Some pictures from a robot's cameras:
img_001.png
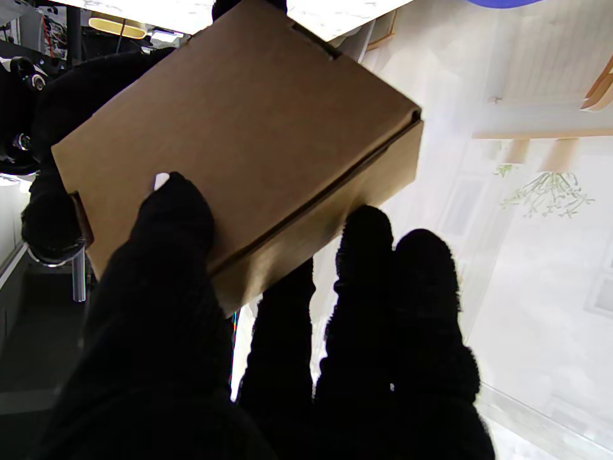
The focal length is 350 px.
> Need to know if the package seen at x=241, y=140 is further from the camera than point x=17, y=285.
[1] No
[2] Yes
1
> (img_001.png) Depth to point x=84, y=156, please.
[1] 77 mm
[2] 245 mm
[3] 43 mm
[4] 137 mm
4
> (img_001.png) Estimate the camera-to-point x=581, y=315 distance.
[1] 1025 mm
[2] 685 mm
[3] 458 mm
3
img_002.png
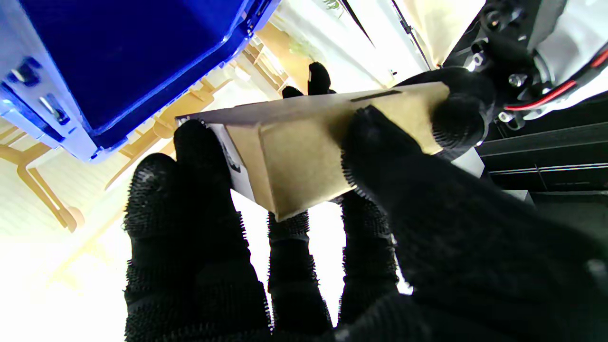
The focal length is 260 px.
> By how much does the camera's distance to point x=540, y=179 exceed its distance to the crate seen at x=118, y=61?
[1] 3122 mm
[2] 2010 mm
2
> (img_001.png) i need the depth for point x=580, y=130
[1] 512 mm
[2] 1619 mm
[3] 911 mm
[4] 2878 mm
1
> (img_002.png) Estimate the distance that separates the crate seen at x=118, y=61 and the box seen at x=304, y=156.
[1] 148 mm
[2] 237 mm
2
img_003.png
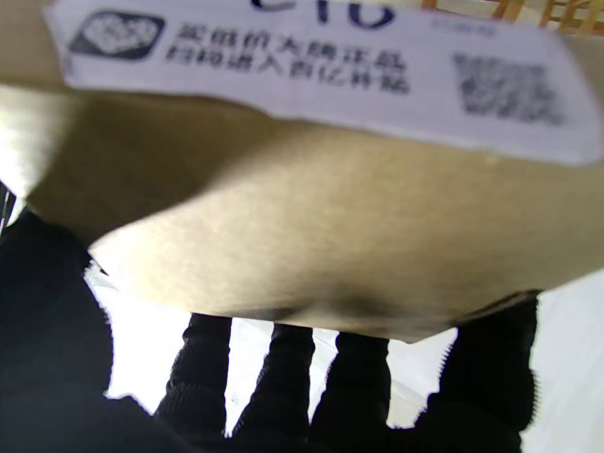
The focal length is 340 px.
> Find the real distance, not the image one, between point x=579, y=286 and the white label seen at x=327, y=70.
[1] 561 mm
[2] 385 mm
1
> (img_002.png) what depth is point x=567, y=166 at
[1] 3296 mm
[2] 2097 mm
2
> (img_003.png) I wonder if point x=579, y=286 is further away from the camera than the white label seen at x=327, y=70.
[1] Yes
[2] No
1
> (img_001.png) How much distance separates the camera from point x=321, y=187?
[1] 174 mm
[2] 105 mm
2
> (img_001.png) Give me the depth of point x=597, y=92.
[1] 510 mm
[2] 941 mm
1
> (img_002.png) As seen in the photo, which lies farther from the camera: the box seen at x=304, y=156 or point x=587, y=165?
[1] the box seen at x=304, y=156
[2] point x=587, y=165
2
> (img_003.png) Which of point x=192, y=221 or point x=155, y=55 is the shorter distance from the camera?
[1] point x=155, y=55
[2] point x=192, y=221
1
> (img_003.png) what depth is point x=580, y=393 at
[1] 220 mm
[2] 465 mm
2
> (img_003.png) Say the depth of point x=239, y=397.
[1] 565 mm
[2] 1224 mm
1
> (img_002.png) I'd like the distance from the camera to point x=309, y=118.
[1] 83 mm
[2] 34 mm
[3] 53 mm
1
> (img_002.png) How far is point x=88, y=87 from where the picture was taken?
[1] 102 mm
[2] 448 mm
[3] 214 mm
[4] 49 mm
3
